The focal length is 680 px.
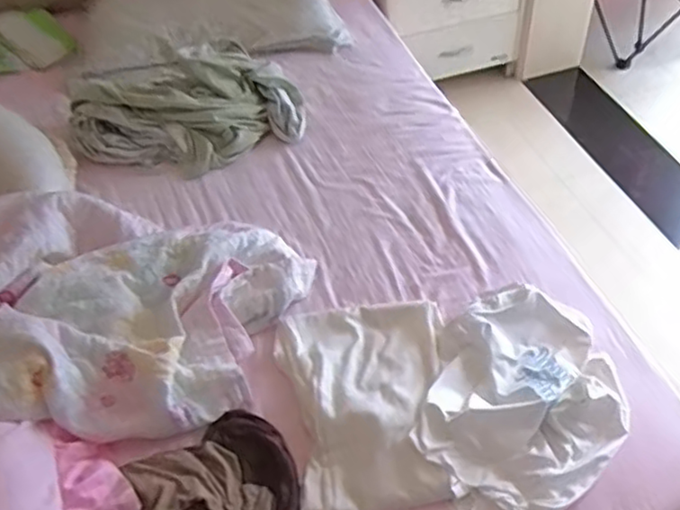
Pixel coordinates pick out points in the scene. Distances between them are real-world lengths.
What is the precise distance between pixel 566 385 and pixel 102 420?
2.454 feet

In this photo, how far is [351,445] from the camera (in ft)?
3.38

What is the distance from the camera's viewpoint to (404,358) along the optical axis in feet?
3.78

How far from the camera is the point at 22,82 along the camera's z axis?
1.84 meters

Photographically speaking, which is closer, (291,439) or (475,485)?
(475,485)

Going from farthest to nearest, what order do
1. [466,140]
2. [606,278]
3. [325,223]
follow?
[606,278] > [466,140] > [325,223]

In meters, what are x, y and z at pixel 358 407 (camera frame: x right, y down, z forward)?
(0.031, 0.245, 1.072)

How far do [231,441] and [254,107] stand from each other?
0.85 meters

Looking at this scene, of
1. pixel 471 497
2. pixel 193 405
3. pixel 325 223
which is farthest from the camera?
pixel 325 223

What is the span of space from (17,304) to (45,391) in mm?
218

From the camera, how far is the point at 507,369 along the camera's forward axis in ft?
3.67

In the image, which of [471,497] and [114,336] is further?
[114,336]

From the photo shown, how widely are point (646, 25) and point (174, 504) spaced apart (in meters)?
2.49

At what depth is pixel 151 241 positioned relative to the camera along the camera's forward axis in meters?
1.30

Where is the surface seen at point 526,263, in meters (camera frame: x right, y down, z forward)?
(0.374, 0.018, 1.336)

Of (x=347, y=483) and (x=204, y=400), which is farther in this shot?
(x=204, y=400)

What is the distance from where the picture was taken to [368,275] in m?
1.34

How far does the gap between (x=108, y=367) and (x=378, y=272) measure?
1.711ft

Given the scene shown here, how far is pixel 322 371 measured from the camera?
113.6cm

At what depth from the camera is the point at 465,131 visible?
1636 millimetres

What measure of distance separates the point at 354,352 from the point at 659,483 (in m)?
0.53

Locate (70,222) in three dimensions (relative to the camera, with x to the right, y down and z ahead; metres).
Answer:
(-0.496, -0.056, 1.293)

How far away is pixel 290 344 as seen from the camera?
1.18 metres
